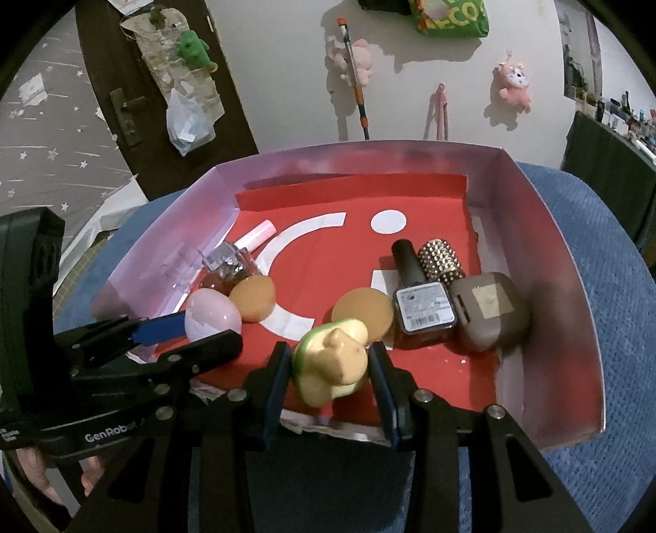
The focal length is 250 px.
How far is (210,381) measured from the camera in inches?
6.07

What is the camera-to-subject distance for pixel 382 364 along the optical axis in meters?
0.099

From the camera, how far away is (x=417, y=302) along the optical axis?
13.7cm

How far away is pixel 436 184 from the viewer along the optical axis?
208 millimetres

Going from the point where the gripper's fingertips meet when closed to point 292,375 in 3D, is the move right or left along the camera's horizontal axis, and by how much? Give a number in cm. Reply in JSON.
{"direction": "left", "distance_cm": 1.8}

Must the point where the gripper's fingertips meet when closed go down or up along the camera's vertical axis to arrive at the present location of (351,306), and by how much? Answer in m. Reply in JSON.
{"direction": "up", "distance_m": 0.023}

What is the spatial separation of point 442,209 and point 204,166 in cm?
113.5

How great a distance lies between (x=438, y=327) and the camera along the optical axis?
126mm

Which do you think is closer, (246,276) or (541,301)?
(541,301)

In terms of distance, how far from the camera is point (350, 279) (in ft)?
0.623

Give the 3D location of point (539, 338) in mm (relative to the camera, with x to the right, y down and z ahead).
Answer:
(116, 29, 100)

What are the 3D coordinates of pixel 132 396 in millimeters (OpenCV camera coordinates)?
(-81, 46, 72)

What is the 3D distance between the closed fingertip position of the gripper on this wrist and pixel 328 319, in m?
0.044

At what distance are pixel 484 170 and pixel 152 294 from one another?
1.102 feet

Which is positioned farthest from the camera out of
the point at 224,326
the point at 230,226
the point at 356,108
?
the point at 356,108

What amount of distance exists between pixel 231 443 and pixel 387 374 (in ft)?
0.205

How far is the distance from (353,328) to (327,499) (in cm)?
9.6

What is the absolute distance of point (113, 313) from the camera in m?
0.163

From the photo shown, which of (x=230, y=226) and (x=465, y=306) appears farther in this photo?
(x=230, y=226)

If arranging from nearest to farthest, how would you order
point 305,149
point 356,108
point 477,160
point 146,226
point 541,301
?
point 541,301 → point 477,160 → point 305,149 → point 146,226 → point 356,108

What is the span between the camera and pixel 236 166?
0.255 m

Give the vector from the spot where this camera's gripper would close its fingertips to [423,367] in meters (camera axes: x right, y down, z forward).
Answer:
(0.054, 0.011, 0.004)

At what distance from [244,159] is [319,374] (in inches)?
9.70

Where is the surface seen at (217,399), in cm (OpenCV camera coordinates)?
(-3.8, 3.9, 7.3)

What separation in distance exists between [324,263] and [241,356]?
0.324 feet

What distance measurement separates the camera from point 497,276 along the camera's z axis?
0.439ft
